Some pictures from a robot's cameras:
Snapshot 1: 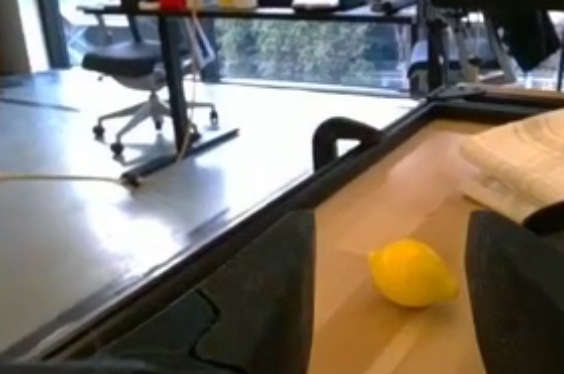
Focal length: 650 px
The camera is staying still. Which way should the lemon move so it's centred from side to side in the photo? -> Left.
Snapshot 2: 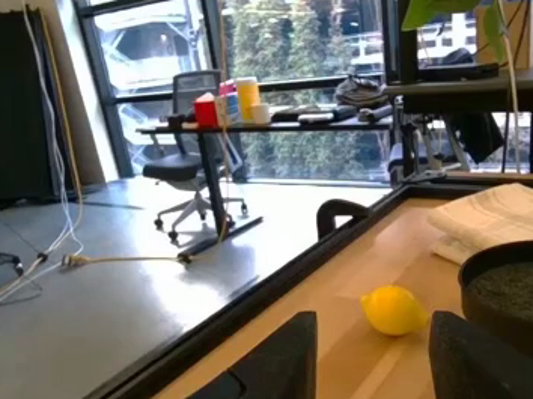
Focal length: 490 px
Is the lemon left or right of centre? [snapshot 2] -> Right.
